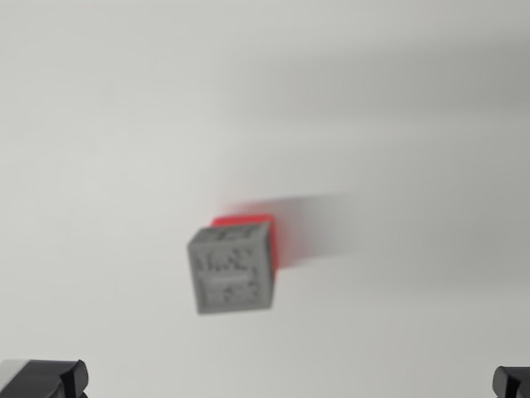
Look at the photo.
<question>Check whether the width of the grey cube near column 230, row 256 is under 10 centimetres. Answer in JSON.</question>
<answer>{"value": true}</answer>
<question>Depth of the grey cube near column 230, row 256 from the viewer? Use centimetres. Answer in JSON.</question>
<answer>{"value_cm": 35.9}</answer>
